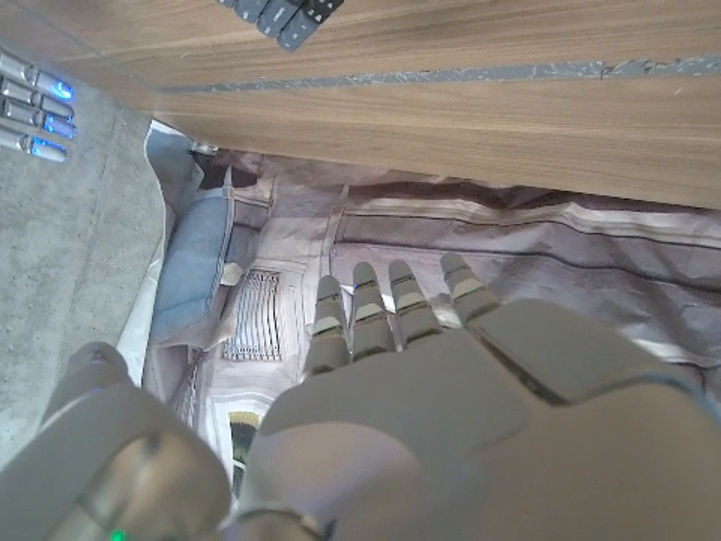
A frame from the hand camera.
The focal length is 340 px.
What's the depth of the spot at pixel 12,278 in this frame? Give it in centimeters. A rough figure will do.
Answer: Close to 65 centimeters.
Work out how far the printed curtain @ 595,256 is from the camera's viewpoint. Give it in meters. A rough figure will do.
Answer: It's about 0.49 meters away.
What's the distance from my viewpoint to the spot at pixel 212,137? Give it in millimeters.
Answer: 783 millimeters, roughly.
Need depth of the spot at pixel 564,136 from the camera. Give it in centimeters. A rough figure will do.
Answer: Approximately 35 centimeters.
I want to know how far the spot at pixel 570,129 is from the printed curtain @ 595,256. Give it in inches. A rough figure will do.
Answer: Approximately 9 inches.
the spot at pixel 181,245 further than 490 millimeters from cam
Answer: Yes.
